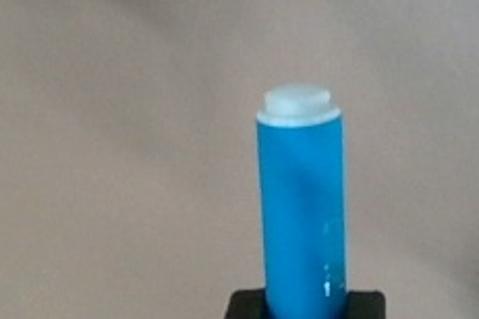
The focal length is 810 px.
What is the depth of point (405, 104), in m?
0.282
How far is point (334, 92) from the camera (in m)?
0.276
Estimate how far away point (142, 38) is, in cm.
25.6
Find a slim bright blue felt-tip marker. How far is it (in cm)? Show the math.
Location: (301, 148)
Opposite edges: (270, 311), (342, 309)
Size in pixels = √((342 − 270)² + (311 − 309)²) = 72 px
Physical size ≈ 1.3 cm
Distance = focal length × physical size / size in pixels = 810 × 1.3 / 72 = 14.6 cm
